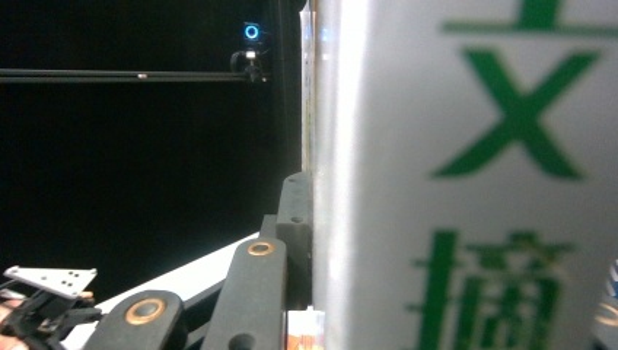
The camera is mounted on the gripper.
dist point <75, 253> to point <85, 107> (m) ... 0.510
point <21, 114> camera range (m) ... 0.958
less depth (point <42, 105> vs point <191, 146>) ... point <42, 105>
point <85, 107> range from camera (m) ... 1.077
